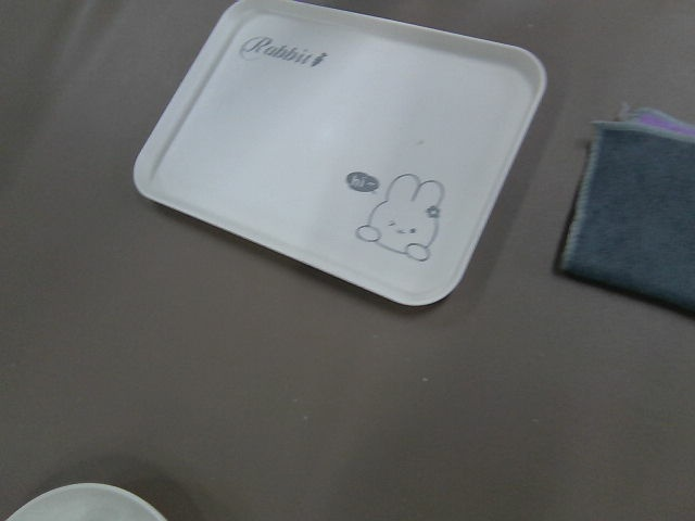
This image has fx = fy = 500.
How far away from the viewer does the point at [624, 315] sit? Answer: I'd estimate 327 millimeters.
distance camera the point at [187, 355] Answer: Depth: 394 millimeters.
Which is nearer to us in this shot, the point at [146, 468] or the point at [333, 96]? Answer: I'd say the point at [146, 468].
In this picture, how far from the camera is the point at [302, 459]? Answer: Estimated at 347 millimeters.
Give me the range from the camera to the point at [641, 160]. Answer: That's 347 millimeters.
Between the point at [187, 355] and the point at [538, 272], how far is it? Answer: It's about 270 millimeters.
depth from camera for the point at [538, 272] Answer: 348 millimeters or so.
